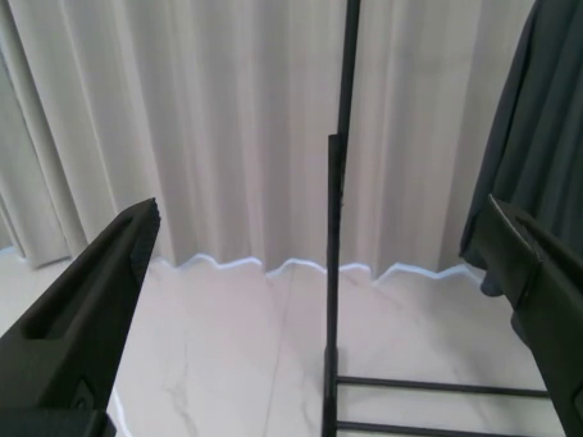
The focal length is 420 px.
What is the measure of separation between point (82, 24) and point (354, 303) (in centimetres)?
124.5

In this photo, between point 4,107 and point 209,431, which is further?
point 4,107

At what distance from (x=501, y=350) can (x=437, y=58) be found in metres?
0.909

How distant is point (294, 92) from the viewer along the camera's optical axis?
1344mm

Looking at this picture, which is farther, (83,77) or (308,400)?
(83,77)

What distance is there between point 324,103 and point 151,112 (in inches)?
22.32

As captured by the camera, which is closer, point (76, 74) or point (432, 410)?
point (432, 410)

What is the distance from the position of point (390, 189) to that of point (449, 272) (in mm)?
427

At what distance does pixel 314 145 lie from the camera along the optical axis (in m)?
1.420

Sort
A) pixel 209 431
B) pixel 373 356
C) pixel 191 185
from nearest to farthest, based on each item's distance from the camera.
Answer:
pixel 209 431 < pixel 373 356 < pixel 191 185

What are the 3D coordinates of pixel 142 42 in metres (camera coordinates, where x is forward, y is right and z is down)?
(1.263, -0.455, -0.538)

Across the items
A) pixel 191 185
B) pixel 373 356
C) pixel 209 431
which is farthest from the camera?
pixel 191 185

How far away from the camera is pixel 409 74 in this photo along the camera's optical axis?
1.278 meters

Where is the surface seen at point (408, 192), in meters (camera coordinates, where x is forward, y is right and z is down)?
(1.486, 0.416, -0.090)

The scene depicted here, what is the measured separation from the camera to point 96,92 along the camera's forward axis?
52.19 inches

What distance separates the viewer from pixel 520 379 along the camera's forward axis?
1.168m

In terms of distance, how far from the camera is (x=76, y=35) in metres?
1.239

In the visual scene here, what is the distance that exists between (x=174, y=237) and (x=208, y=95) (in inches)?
22.07

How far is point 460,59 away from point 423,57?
0.107 meters

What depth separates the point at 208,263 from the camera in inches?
64.59

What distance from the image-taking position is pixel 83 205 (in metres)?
1.539

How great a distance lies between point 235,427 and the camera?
1.051 m

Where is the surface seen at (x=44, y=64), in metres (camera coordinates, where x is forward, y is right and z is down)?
(1.295, -0.783, -0.488)
